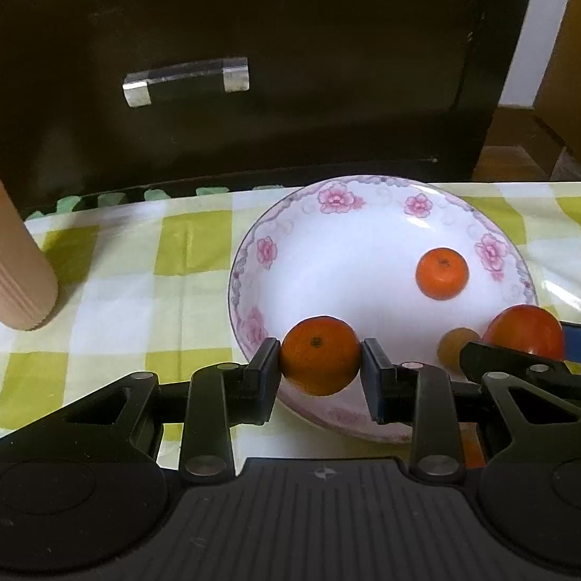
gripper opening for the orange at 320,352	3.0 centimetres
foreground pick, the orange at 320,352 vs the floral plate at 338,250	the orange
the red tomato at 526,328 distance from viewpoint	15.3 centimetres
